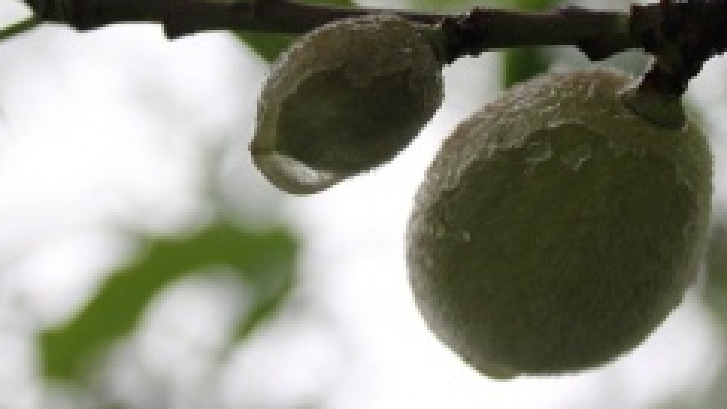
Q1. Estimate the distance from the camera to pixel column 31, row 7. Answer in inches.
A1. 11.4 inches

Q2. Tell me how far it is between the tree branch at pixel column 498, row 28 and the large green fruit at pixel column 558, row 225. Answer in inches.
A2. 0.8 inches

Q3. Please tell me the depth of the tree branch at pixel column 498, row 28 as seen from the camera. Answer in inches.
A3. 10.8 inches

Q4. How far away does the large green fruit at pixel column 558, row 225 sit from the point where this was shot, in inches?
A4. 10.9 inches

Q5. Compute the norm of the vector from pixel column 31, row 7 to pixel column 570, row 237. Answer in inches.
A5. 2.3 inches

Q6. distance from camera to pixel column 519, row 359, in inches?
A6. 11.1 inches

Q7. What's the range from the camera to pixel column 661, row 289, in inches?
A7. 11.0 inches

